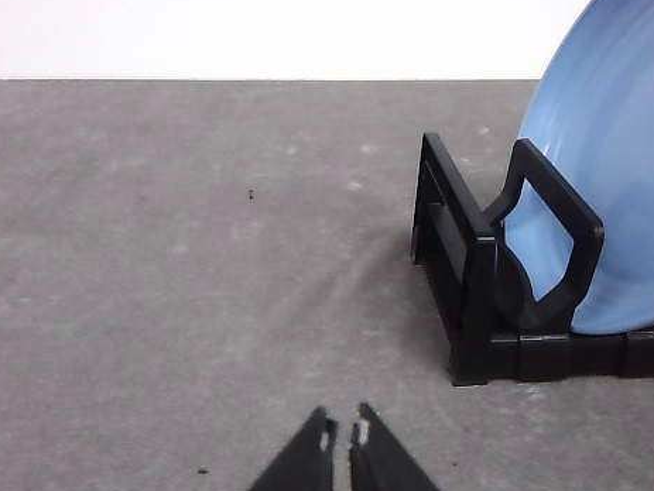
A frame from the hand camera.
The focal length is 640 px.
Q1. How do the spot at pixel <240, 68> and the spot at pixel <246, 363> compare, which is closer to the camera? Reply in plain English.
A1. Of the spot at pixel <246, 363> and the spot at pixel <240, 68>, the one nearer the lens is the spot at pixel <246, 363>.

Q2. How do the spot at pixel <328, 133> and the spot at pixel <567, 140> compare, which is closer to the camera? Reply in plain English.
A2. Of the spot at pixel <567, 140> and the spot at pixel <328, 133>, the one nearer the lens is the spot at pixel <567, 140>.

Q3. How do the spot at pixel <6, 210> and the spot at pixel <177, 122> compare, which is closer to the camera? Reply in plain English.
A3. Of the spot at pixel <177, 122> and the spot at pixel <6, 210>, the one nearer the lens is the spot at pixel <6, 210>.

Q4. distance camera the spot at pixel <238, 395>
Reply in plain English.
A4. The distance from the camera to the spot at pixel <238, 395> is 11.4 inches.

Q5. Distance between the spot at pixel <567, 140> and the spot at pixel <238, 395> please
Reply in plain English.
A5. A straight line from the spot at pixel <567, 140> to the spot at pixel <238, 395> would be 9.4 inches long.

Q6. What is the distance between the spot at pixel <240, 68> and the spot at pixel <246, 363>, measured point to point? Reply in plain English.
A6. The direct distance between the spot at pixel <240, 68> and the spot at pixel <246, 363> works out to 19.3 inches.

